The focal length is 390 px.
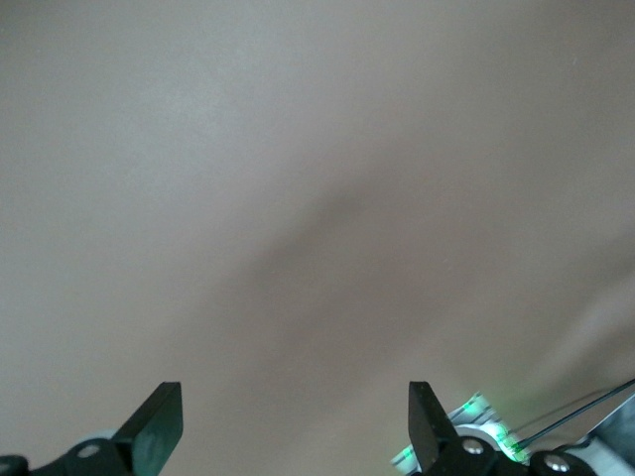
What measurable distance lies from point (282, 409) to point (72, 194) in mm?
424

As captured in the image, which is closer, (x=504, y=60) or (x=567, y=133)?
(x=504, y=60)

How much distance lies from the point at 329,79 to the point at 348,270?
0.261 metres

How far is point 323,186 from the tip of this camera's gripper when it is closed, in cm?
38.7

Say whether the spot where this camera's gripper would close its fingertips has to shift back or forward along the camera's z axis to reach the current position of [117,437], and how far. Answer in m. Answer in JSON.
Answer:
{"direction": "back", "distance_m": 0.049}

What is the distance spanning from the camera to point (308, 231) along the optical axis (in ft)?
1.762

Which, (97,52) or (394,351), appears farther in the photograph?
(394,351)

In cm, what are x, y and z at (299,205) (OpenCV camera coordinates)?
(-2.9, -5.0, 52.6)

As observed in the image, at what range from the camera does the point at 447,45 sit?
0.508 metres

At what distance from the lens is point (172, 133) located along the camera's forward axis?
474mm

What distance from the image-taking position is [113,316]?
1.697ft

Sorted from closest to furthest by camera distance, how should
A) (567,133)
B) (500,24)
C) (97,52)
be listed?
(97,52) < (500,24) < (567,133)

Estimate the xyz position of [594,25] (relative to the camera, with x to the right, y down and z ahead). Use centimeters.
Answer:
(38.6, -30.5, 53.7)

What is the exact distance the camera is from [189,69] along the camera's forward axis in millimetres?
460

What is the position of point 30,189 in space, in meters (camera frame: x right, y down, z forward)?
(-0.351, -0.063, 0.461)

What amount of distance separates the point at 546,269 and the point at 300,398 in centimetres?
44.9

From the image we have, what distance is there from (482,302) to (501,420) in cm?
24.4

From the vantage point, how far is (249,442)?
604mm

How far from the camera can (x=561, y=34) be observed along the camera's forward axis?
1.745 ft

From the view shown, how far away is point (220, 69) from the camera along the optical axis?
0.466 metres

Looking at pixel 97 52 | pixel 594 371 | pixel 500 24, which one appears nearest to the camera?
pixel 97 52

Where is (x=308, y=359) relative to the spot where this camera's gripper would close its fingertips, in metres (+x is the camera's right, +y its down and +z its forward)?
(-0.009, 0.117, 0.423)

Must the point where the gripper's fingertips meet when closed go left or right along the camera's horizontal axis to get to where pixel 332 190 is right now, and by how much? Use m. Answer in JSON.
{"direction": "right", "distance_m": 0.027}

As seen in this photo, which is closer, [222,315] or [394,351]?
[222,315]

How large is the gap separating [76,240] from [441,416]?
19.94 inches

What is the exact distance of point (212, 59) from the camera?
461mm

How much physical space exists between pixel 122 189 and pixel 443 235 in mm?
446
